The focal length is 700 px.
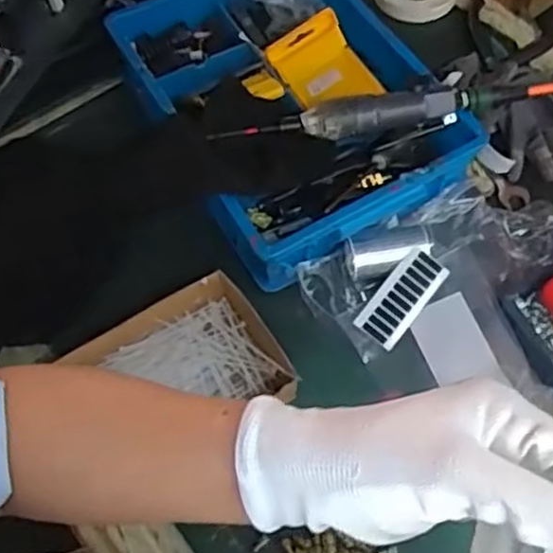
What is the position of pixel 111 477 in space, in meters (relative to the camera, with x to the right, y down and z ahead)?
(-0.080, 0.097, 0.340)

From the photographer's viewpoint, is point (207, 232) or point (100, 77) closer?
point (207, 232)

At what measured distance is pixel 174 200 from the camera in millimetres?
728

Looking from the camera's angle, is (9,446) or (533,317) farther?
(533,317)

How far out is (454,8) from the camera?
938mm

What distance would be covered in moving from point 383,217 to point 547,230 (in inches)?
6.90

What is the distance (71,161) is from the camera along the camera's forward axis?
2.476 feet

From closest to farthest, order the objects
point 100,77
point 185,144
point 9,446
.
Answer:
point 9,446 < point 185,144 < point 100,77

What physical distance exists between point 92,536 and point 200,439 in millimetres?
338

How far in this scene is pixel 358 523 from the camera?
29.6cm

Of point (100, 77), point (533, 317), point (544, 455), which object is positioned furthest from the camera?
point (100, 77)

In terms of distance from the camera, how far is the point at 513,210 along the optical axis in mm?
753

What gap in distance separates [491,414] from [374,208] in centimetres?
43.2

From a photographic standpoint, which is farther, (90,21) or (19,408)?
(90,21)

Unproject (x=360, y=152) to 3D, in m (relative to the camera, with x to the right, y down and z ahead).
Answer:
(0.089, -0.131, 0.745)

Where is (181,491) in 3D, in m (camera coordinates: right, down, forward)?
(-0.045, 0.102, 0.333)

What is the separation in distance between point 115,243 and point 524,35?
1.971 ft

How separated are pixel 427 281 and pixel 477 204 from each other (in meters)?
0.123

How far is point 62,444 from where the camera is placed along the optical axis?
353 mm

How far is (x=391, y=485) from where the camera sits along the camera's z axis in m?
0.267

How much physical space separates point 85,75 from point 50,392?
0.615 metres

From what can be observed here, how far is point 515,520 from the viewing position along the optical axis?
0.817 feet

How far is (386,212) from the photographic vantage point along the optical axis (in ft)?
2.347
